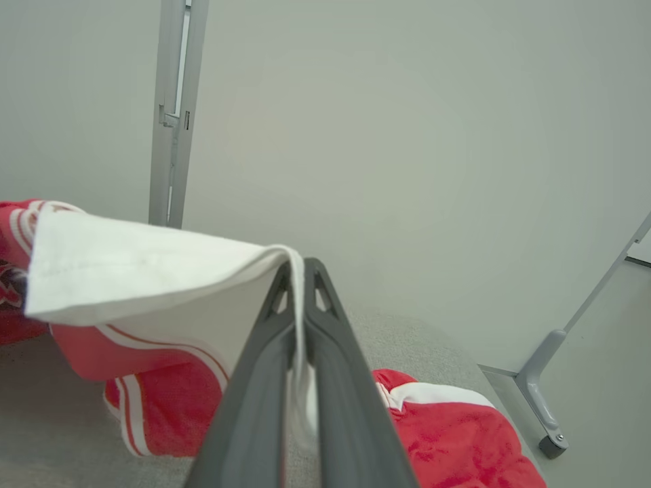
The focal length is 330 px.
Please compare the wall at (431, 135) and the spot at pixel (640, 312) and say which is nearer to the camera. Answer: wall at (431, 135)
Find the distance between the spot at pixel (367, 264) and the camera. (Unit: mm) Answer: 784
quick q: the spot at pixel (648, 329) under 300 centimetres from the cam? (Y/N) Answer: Y
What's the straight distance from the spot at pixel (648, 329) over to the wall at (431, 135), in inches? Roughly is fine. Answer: 72
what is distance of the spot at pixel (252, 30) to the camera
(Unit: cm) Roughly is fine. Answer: 57
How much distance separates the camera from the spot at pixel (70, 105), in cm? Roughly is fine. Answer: 59
